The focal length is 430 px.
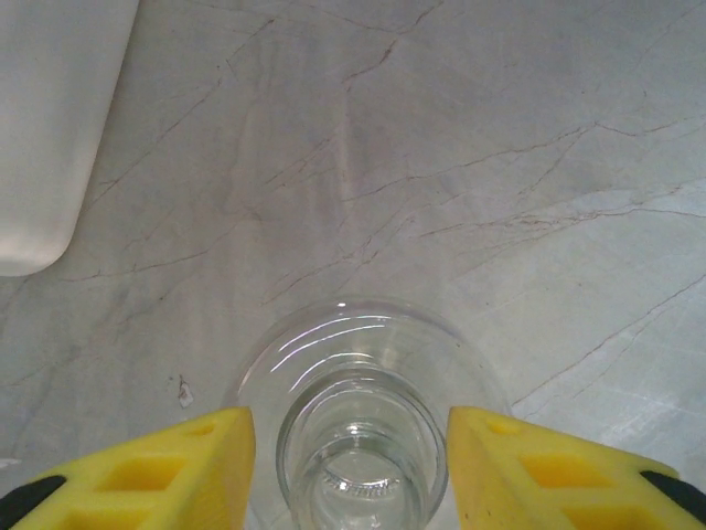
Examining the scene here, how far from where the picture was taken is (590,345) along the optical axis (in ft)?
0.509

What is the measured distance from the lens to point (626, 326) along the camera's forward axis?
0.155 metres

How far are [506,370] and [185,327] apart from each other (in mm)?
121

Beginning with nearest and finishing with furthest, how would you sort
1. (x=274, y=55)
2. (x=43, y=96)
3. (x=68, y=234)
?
(x=43, y=96)
(x=68, y=234)
(x=274, y=55)

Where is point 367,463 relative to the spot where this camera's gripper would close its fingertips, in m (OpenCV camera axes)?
(0.004, 0.010, 0.007)

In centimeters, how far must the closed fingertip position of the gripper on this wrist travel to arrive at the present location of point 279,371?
7.1

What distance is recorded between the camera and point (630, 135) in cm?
16.8

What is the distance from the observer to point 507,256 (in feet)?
0.534

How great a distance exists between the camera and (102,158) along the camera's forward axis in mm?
182

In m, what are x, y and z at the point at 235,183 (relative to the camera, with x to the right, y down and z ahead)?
(-0.045, -0.033, 0.176)

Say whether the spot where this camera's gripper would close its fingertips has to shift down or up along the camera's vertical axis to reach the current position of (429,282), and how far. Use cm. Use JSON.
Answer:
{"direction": "up", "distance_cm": 2.9}

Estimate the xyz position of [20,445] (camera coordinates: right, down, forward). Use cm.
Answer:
(-12.3, 6.8, 16.2)

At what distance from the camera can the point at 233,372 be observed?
6.37 inches

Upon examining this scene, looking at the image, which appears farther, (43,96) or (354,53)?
(354,53)

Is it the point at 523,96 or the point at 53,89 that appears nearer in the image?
the point at 53,89

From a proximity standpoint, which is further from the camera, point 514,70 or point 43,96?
point 514,70

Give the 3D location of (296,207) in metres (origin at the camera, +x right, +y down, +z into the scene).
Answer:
(-0.020, -0.024, 0.172)

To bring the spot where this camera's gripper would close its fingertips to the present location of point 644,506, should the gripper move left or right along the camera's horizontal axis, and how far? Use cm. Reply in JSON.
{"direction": "right", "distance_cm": 3.8}

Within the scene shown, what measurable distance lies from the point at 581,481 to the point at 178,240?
0.508 feet

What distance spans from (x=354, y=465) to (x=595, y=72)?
0.577 ft

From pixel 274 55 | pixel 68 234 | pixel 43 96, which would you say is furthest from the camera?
pixel 274 55

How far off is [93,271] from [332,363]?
0.104 m

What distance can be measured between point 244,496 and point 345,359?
72 millimetres

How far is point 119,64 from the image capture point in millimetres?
181

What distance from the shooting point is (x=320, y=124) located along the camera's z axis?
17.8cm

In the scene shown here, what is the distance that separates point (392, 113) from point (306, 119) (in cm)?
3.5

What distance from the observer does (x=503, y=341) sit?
15.7 cm
